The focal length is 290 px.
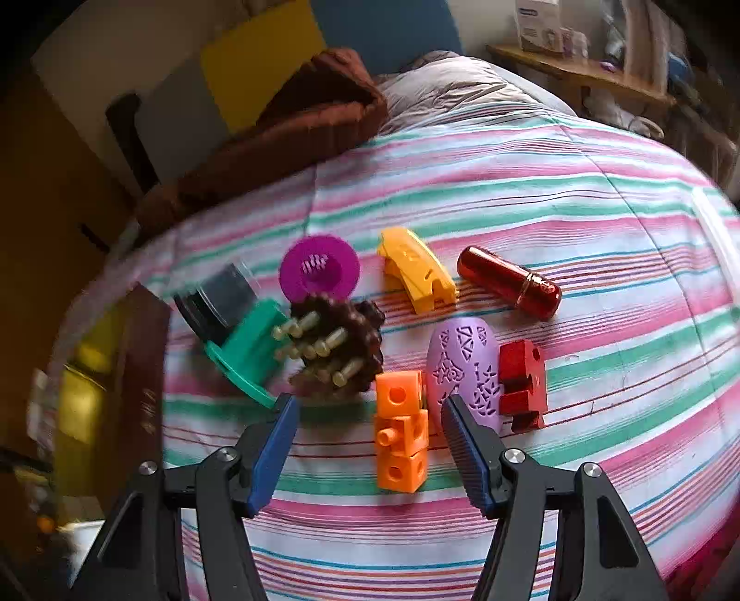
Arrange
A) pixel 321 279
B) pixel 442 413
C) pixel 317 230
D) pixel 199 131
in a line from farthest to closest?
1. pixel 199 131
2. pixel 317 230
3. pixel 321 279
4. pixel 442 413

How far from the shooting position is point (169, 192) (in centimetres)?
37.3

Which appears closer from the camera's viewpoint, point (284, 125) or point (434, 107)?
point (284, 125)

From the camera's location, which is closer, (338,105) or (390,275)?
(390,275)

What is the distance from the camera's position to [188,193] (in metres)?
0.362

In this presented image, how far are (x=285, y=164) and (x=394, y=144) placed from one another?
0.140 m

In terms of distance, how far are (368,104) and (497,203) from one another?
194 mm

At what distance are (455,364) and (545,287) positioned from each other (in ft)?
0.247

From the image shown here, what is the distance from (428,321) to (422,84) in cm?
48.5

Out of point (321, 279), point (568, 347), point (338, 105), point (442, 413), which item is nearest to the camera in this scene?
point (442, 413)

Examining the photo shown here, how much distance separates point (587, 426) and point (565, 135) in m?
0.346

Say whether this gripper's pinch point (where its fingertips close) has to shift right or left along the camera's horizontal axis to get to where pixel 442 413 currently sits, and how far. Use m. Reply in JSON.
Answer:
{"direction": "right", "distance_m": 0.030}

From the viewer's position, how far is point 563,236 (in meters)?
0.182

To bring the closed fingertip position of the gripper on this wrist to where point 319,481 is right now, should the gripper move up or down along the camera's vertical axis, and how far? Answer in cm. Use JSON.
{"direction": "down", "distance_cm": 5.8}

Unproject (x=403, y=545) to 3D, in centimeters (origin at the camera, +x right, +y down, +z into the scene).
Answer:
(1.9, 12.0, 11.9)

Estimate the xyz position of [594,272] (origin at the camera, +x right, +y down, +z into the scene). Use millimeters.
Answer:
(169, -38, 160)

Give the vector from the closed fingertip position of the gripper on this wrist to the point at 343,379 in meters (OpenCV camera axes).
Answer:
(-0.013, -0.009, 0.010)

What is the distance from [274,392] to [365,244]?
137 millimetres

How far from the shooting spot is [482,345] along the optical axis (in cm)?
14.0

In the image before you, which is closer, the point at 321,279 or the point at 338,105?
the point at 321,279

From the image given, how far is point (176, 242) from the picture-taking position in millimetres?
355

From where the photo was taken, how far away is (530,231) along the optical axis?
0.192m

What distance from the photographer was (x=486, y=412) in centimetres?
12.3

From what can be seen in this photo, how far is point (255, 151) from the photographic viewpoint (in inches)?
11.72

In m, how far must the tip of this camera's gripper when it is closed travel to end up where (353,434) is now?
0.044

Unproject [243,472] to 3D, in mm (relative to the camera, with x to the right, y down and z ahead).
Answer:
(-36, 43, 69)

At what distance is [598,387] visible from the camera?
12.8 centimetres
